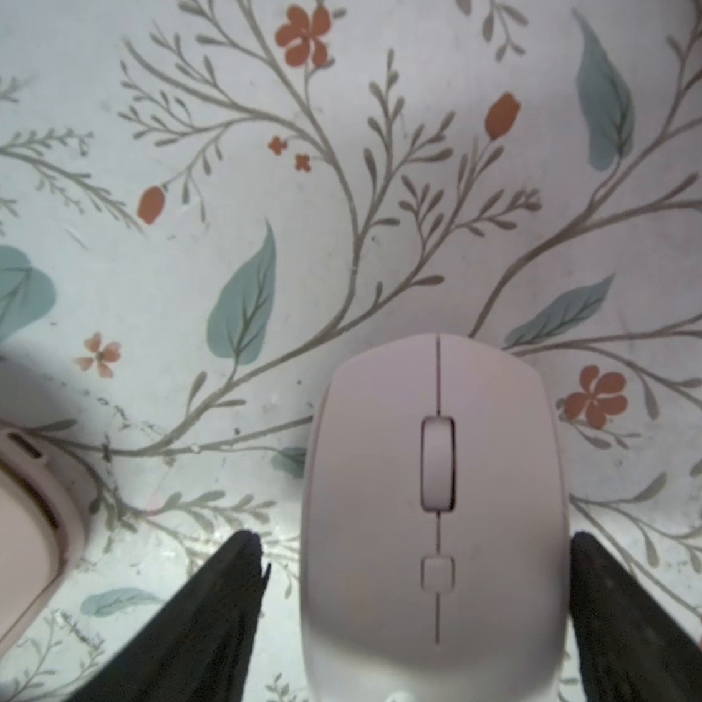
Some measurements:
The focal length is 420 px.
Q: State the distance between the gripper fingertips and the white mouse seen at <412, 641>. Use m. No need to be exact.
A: 0.02
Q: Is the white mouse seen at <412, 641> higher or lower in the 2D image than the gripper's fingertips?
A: lower
